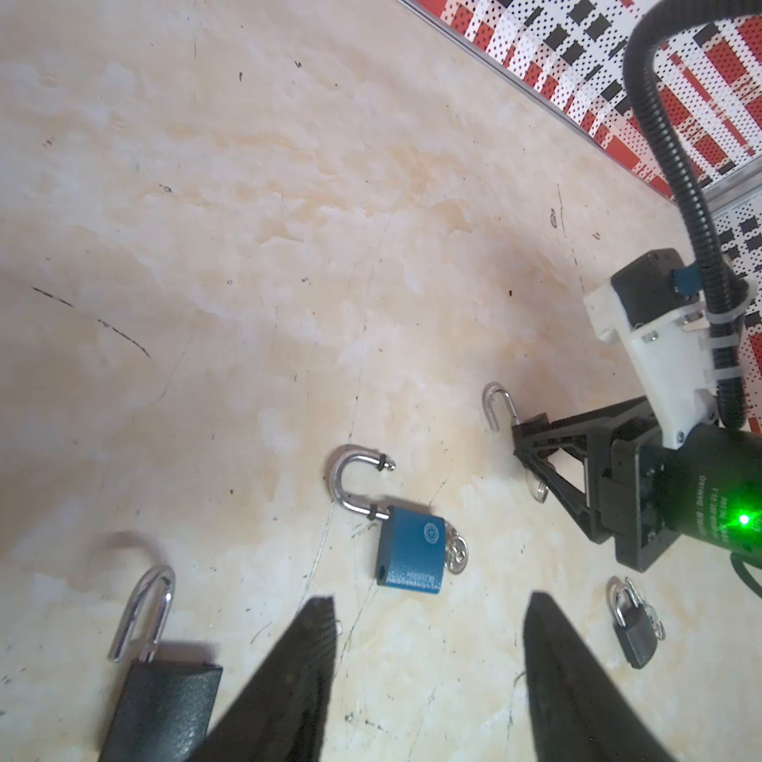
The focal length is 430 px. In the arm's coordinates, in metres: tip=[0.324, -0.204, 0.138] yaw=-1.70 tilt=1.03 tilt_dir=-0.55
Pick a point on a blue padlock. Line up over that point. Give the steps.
Blue padlock: pixel (421, 546)
Spot straight below the gripper: (262, 608)
Gap right in the picture ≈ 0.075 m
Gap up in the picture ≈ 0.026 m
Picture right, in the arm's axes = (cos(yaw), sin(yaw)) = (cos(-1.70), sin(-1.70)) = (-0.129, -0.992)
Picture up, in the arm's axes = (-sin(yaw), cos(yaw)) = (0.992, -0.129)
Move = gap right * picture right + gap up * picture up = 0.075 * (-0.129, -0.992) + 0.026 * (0.992, -0.129) = (0.016, -0.078) m
Target = tip + move = (0.324, -0.204) + (0.016, -0.078) = (0.340, -0.282) m
Length of the move = sqrt(0.016^2 + (-0.078)^2) = 0.080 m
Lined up before moving (within 0.02 m)? 0.080 >= 0.02, so no
